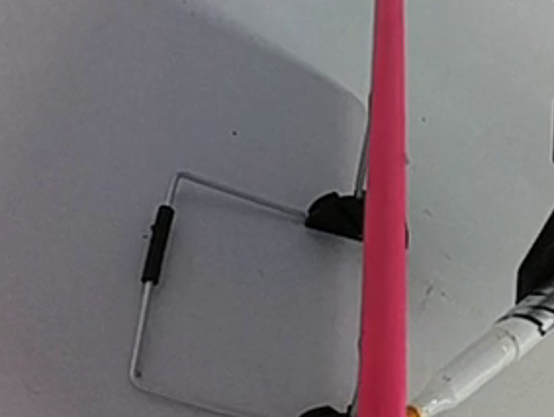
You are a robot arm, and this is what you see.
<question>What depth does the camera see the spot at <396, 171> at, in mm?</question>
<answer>around 102 mm</answer>
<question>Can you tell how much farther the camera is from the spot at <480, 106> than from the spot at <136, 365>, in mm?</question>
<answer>around 250 mm</answer>
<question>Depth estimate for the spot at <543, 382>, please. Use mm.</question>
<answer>around 448 mm</answer>
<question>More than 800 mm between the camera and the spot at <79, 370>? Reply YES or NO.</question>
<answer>NO</answer>
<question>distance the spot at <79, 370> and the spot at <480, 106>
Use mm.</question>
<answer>around 449 mm</answer>
